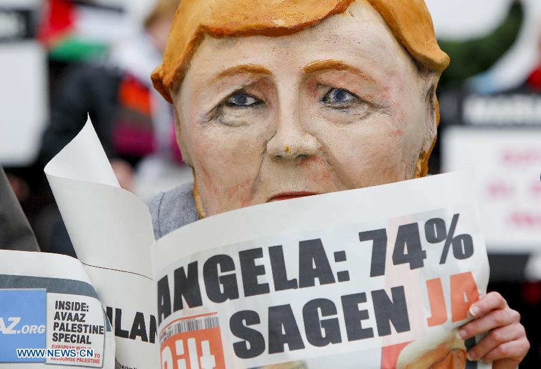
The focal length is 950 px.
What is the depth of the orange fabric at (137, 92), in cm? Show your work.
Edges: (126, 76), (149, 114)
True size ≈ 18.8 cm
Apparent size = √((149 - 126)² + (114 - 76)²) = 44 px
Distance from the camera = focal length · true size / apparent size = 950 · 18.8 / 44 = 405.9 cm
